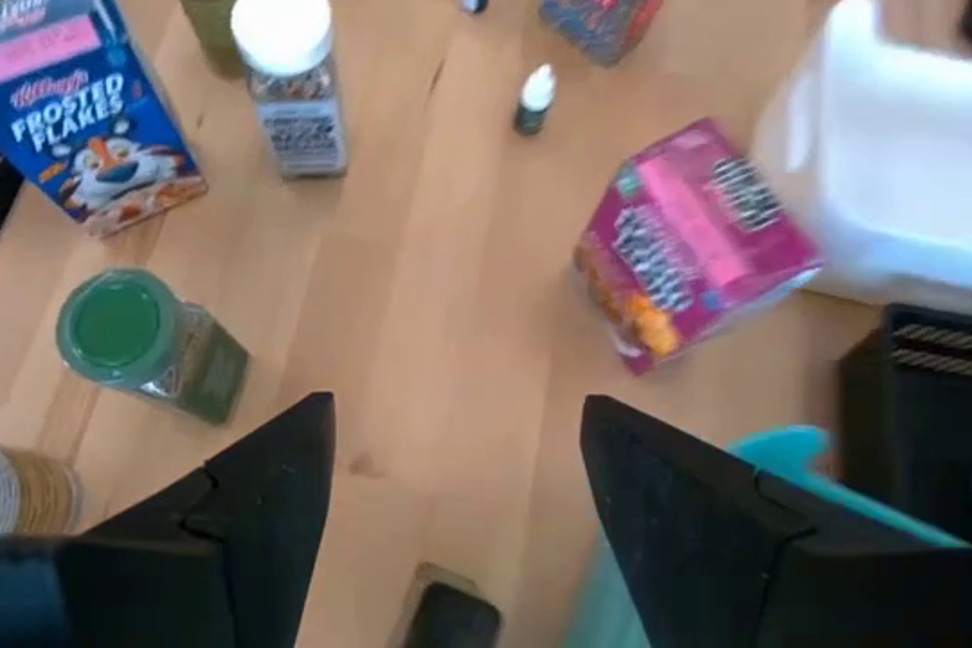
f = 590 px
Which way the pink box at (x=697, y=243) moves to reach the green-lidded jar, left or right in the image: left.
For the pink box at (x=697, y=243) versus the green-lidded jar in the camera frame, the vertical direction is up.
